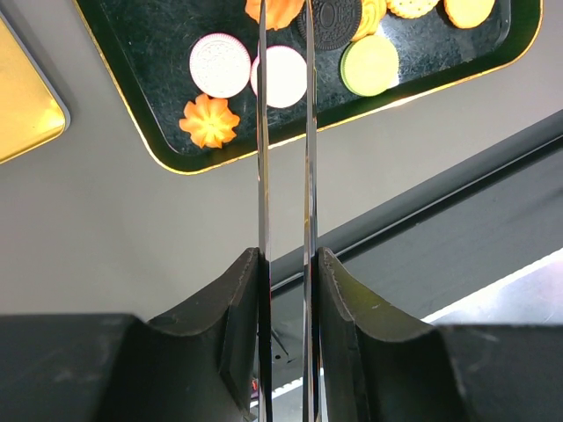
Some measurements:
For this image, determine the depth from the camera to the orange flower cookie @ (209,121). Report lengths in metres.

0.268 m.

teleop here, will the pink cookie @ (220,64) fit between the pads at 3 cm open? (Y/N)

N.

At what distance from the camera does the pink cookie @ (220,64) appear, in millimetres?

252 mm.

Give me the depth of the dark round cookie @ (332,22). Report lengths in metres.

0.242 m.

